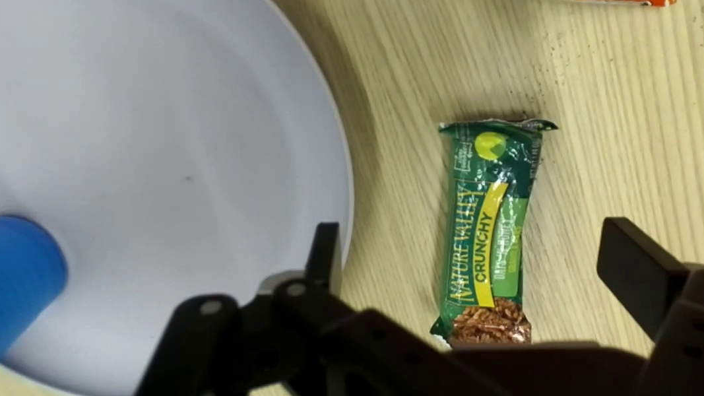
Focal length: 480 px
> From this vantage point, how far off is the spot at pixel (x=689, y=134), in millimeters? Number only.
230
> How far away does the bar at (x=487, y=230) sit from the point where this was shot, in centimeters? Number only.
23.1
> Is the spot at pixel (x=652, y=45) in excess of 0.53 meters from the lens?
no
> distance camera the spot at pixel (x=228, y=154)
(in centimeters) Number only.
25.4
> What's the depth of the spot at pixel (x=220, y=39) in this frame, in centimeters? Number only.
23.5
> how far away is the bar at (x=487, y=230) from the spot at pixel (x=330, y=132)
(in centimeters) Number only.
9.1
